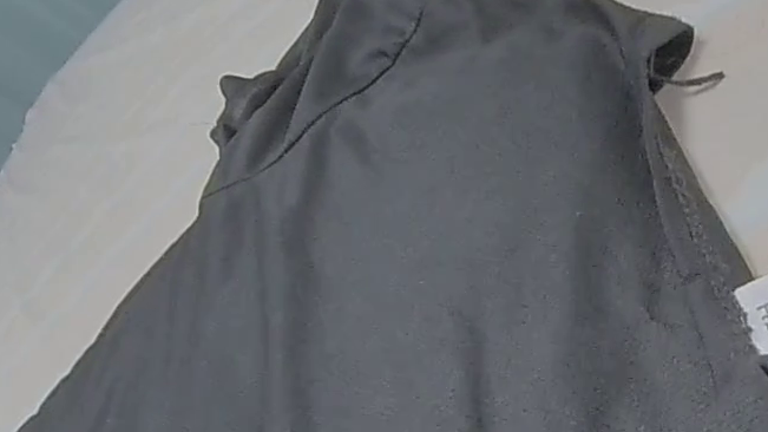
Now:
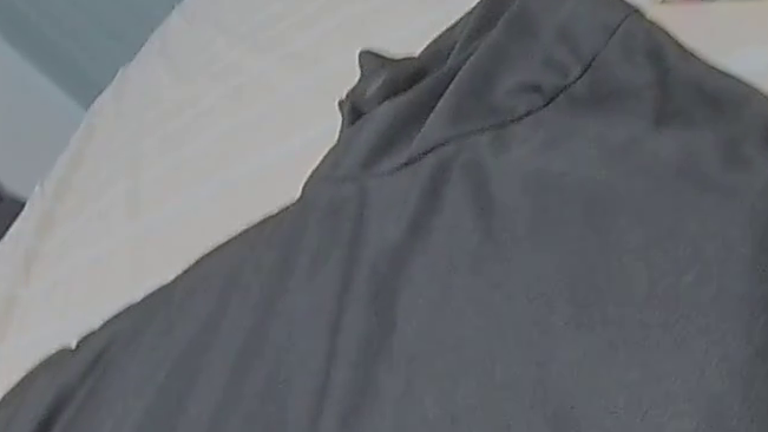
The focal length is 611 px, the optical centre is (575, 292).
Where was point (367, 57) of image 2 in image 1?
[228, 83]
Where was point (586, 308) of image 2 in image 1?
[467, 177]
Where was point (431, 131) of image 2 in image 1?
[301, 115]
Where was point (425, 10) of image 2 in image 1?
[264, 42]
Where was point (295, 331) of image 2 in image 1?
[226, 314]
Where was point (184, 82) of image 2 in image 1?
[48, 196]
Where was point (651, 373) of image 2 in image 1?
[530, 194]
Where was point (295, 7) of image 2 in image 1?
[139, 91]
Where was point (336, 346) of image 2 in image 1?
[267, 305]
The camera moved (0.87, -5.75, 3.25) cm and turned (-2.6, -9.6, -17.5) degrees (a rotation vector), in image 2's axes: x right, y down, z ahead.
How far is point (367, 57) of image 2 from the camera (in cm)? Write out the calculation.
Same point in image 1: (228, 83)
Lens distortion: too large to triangulate
Estimated depth ≈ 29.9 cm
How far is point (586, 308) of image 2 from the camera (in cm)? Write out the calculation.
Same point in image 1: (467, 177)
Lens distortion: small
Without the rotation = (467, 177) rotated by (2.6, 9.6, 17.5) degrees = (612, 138)
Disparity in y = 138 − 308 = -170 px
Pixels from centre = 138 − 292 = -154 px
Depth = (focal length × move down − pixels from centre × move ahead) / disparity = (611 × (-5.75) − (-154) × 3.25) / (-170) = (-3513.25 − (-500.5)) / (-170) = -3012.75 / (-170) = 17.7 cm
